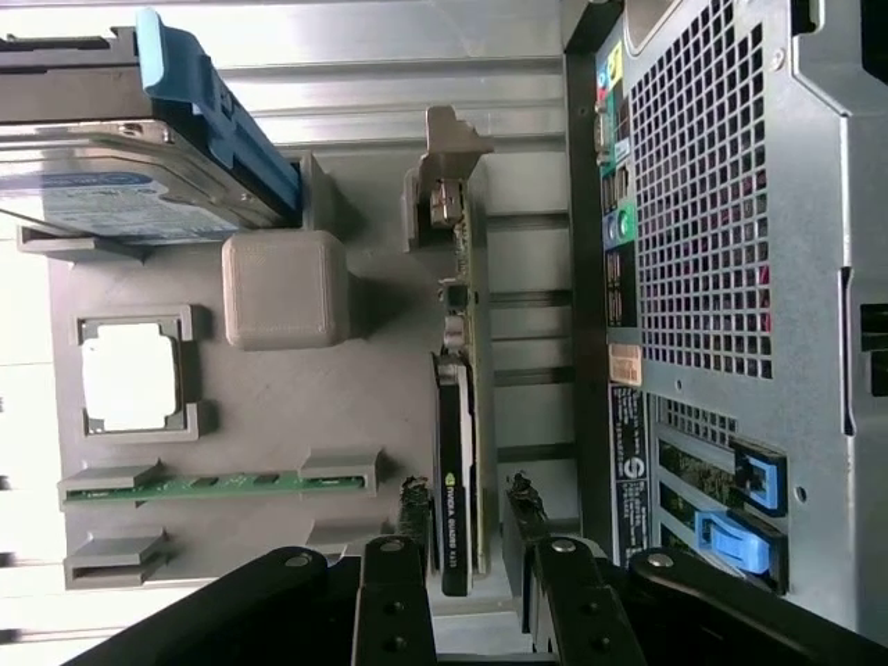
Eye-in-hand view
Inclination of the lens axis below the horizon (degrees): 88
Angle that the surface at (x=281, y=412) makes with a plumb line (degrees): 89
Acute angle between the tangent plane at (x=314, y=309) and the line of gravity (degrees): 87
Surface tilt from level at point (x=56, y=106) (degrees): 2
